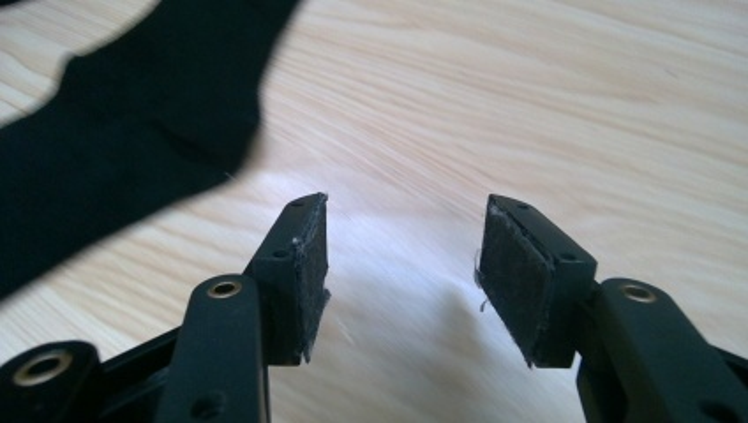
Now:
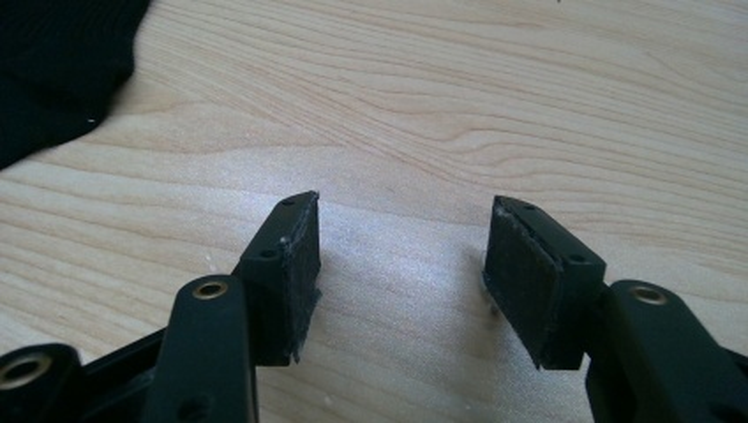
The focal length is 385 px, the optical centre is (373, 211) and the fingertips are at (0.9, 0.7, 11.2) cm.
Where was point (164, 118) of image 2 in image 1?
[291, 175]
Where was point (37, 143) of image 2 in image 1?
[180, 192]
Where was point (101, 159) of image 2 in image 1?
[233, 212]
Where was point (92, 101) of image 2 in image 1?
[229, 155]
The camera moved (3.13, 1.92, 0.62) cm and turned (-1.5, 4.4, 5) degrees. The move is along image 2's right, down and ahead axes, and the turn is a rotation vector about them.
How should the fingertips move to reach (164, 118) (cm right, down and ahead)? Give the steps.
In image 1: (291, 175)
Lens distortion: small
Corrected for the turn = (291, 175) rotated by (1.5, -4.4, -5) degrees = (256, 173)
Parallax in x = 256 − 164 = 92 px
Pixels from centre = 256 − 373 = -117 px
Depth = (focal length × move right − pixels from centre × move ahead) ÷ parallax = (385 × 3.13 − (-117) × 0.62) ÷ 92 = (1205.05 − (-72.54)) ÷ 92 = 1277.59 ÷ 92 = 13.9 cm
Right of the camera = (x − centre x) × depth ÷ focal length = (164 − 373) × 13.9 ÷ 385 = -7.5 cm
Down from the camera = (y − centre y) × depth ÷ focal length = (118 − 211) × 13.9 ÷ 385 = -3.4 cm
From the fingertips = (right, down, depth) − fingertips = (-7.5, -3.4, 13.9) − (0.9, 0.7, 11.2) = (-8.4, -4.1, 2.7) cm
Would the fingertips close on that exact spot? no
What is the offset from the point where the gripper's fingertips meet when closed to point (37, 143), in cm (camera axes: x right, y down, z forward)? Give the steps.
In image 1: (180, 192)
Lens distortion: small
Corrected for the turn = (180, 192) rotated by (1.5, -4.4, -5) degrees = (140, 200)
Parallax in x = 140 − 37 = 103 px
Pixels from centre = 140 − 373 = -233 px
Depth = (focal length × move right − pixels from centre × move ahead) ÷ parallax = (385 × 3.13 − (-233) × 0.62) ÷ 103 = (1205.05 − (-144.46)) ÷ 103 = 1349.51 ÷ 103 = 13.1 cm
Right of the camera = (x − centre x) × depth ÷ focal length = (37 − 373) × 13.1 ÷ 385 = -11.4 cm
Down from the camera = (y − centre y) × depth ÷ focal length = (143 − 211) × 13.1 ÷ 385 = -2.3 cm
From the fingertips = (right, down, depth) − fingertips = (-11.4, -2.3, 13.1) − (0.9, 0.7, 11.2) = (-12.3, -3.0, 1.9) cm
Would the fingertips close on that exact spot? no
